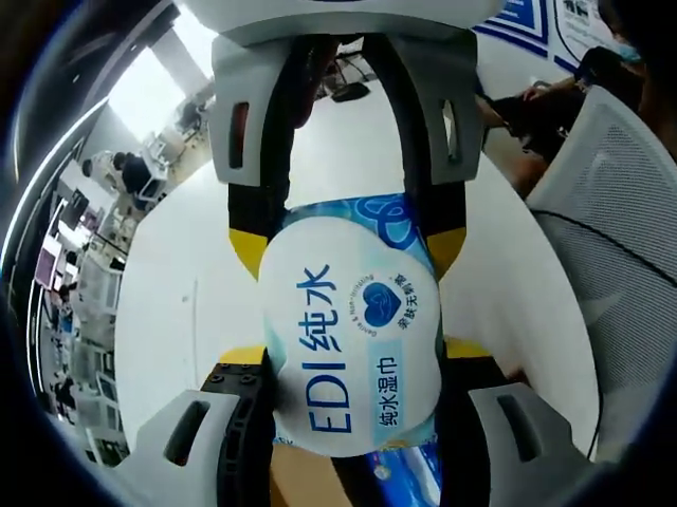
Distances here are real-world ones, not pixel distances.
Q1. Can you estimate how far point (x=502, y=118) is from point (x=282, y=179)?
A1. 952 mm

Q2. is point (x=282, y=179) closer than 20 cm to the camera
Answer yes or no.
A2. yes

